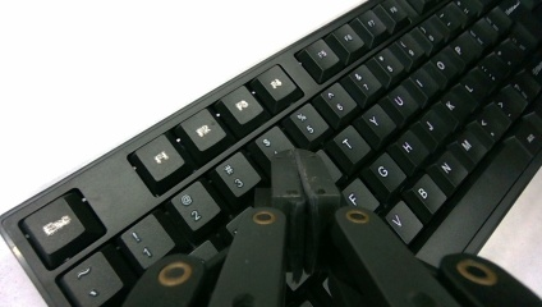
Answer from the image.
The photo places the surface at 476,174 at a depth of 13.3 cm.
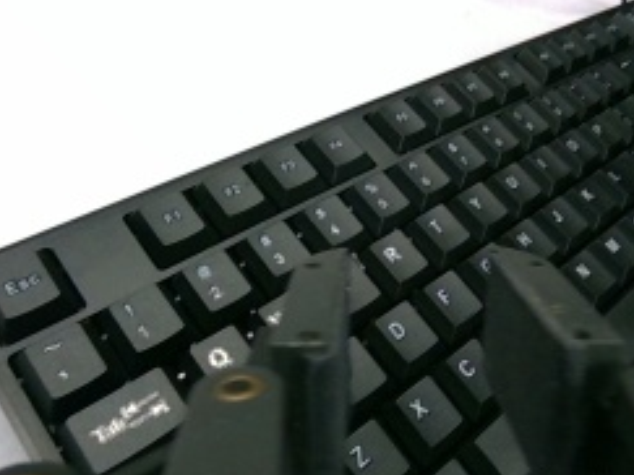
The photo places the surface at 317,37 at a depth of 24.8 cm.
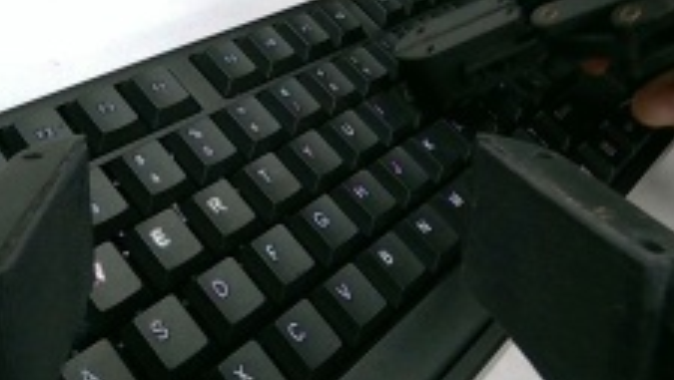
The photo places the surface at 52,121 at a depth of 15.9 cm.
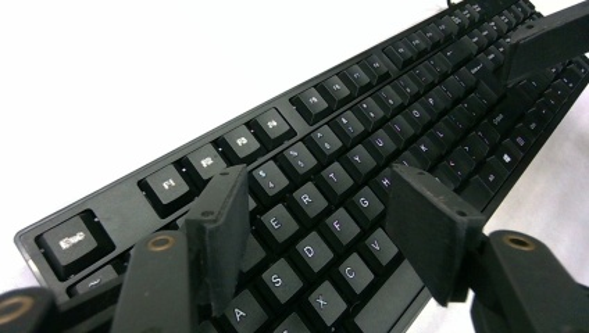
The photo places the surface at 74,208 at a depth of 11.3 cm.
